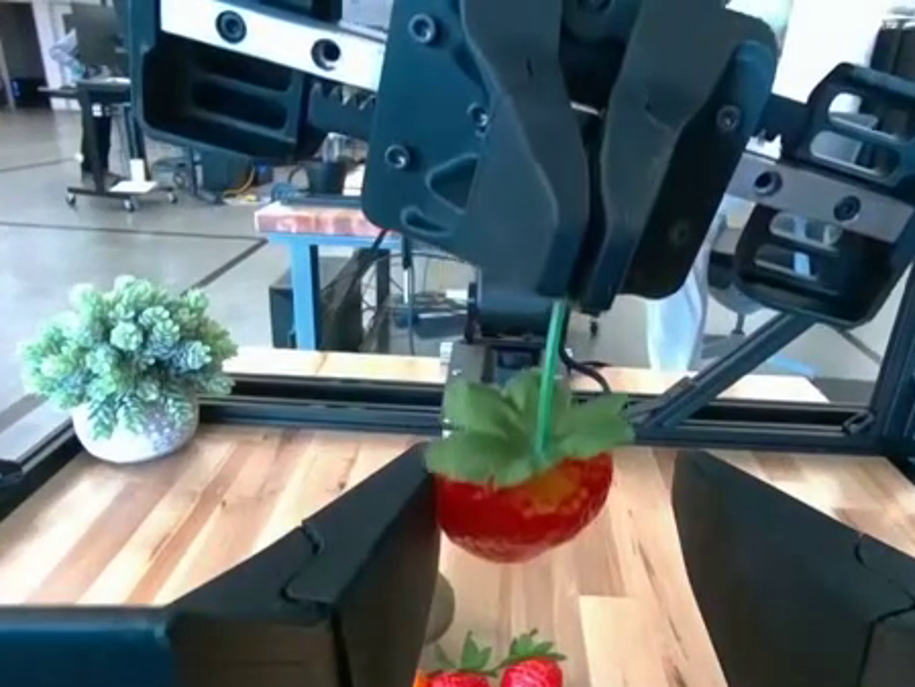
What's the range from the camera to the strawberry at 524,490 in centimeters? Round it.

About 10 cm.

